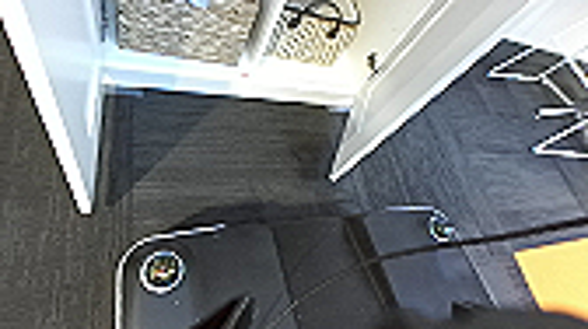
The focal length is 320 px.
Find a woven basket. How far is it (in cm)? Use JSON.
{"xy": [169, 26], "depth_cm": 75.6}
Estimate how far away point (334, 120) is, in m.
1.10
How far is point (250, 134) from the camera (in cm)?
93.8
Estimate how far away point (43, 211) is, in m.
0.64
